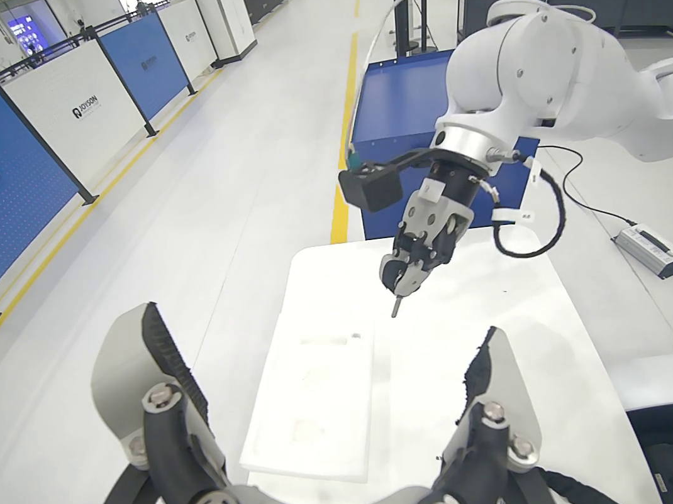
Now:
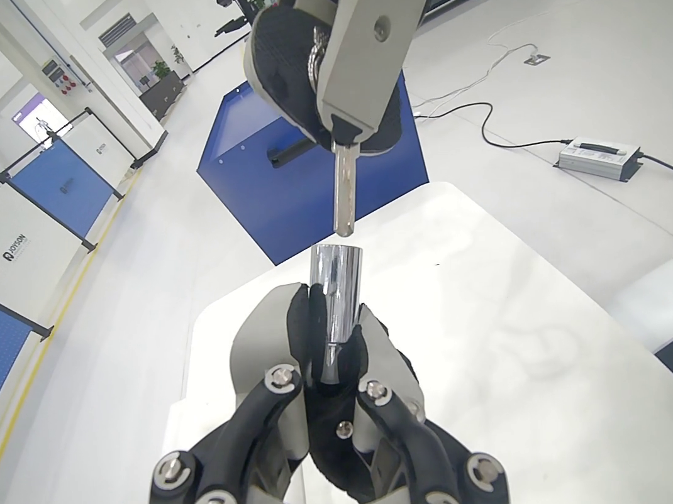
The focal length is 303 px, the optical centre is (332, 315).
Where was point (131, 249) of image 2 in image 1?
[193, 150]
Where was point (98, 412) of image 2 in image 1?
[132, 291]
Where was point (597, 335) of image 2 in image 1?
[593, 378]
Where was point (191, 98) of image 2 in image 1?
[290, 15]
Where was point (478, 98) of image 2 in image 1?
[573, 146]
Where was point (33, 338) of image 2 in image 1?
[76, 199]
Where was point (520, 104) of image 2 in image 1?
[607, 168]
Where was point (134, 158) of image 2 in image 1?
[217, 57]
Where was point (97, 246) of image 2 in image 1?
[158, 133]
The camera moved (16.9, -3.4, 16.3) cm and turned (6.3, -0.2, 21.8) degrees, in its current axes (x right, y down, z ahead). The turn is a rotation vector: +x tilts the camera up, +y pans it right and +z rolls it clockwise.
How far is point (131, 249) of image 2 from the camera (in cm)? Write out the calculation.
In image 1: (193, 150)
Lens distortion: small
Corrected for the turn = (193, 150) rotated by (-6.3, 0.2, -21.8) degrees = (157, 250)
Disparity in x = 157 - 131 = 26 px
Pixels from centre = 157 - 332 = -175 px
Depth = (focal length * move right - pixels from centre * move ahead) / disparity = (303 * 16.9 - (-175) * 16.3) / 26 = (5120.7 - (-2852.5)) / 26 = 7973.2 / 26 = 306.7 cm
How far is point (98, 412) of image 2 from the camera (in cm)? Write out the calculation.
In image 1: (132, 291)
Lens distortion: too large to triangulate
Depth by eye ~ 168.4 cm
